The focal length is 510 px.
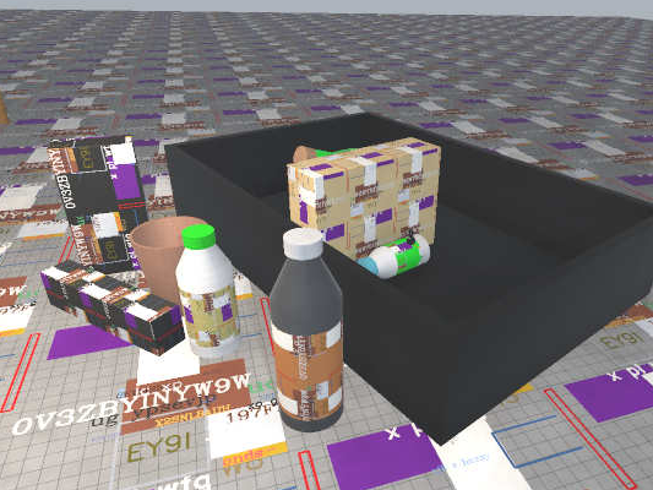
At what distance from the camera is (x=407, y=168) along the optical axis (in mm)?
679

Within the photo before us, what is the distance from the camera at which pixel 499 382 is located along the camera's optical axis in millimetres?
460

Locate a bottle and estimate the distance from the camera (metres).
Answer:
(308, 336), 0.410 metres

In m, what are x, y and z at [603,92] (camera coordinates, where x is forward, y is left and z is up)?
(1.795, -1.015, 0.562)

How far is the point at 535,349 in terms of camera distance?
1.581 ft

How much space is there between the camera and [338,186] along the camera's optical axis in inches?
24.54

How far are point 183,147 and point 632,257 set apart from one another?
0.651 m

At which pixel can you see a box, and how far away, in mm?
(368,195), 656 mm

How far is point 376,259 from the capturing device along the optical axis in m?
0.659

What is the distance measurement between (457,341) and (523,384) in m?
0.161

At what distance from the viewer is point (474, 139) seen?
4.166 ft

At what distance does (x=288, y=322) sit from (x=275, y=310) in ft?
0.049

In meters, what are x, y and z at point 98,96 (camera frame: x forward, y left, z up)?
(1.670, 0.683, 0.449)

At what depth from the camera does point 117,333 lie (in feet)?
1.949

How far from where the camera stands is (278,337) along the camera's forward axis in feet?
1.388

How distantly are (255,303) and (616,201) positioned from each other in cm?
48.0
